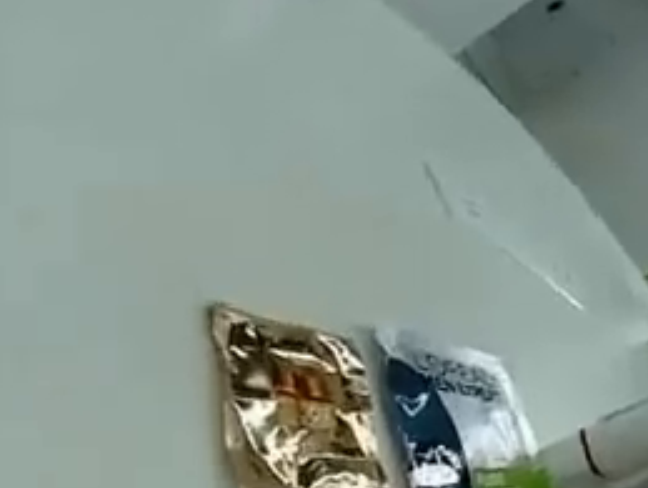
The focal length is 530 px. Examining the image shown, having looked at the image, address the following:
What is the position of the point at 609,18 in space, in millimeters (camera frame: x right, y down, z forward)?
(1682, -1531, 2716)

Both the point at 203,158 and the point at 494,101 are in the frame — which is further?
the point at 494,101

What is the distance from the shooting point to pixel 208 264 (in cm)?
17.7

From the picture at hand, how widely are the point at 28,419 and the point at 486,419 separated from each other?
195 millimetres

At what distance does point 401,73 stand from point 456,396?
0.42 m

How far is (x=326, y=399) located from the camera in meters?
0.17

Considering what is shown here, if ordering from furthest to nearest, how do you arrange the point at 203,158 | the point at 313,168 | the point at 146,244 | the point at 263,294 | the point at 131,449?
the point at 313,168 > the point at 203,158 > the point at 263,294 > the point at 146,244 > the point at 131,449

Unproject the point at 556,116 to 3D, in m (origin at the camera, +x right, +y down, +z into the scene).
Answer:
(1.313, -0.825, 2.826)

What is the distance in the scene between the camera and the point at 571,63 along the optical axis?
2828 mm

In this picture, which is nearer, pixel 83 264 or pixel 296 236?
pixel 83 264

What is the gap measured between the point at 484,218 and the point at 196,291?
321 millimetres

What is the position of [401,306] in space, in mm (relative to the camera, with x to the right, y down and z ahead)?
(36, 29, 246)

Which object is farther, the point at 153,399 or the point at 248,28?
the point at 248,28

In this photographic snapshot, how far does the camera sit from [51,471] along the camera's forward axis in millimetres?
100

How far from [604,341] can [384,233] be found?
1.328 ft

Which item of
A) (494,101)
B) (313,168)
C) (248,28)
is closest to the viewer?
(313,168)

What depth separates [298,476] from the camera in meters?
0.14

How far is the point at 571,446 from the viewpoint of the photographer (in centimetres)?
22.7

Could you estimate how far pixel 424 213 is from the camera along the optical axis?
337 millimetres

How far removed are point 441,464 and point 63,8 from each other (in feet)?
0.89

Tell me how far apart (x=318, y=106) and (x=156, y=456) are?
25.7 centimetres

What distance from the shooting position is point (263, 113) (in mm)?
273

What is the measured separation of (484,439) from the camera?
21.6cm
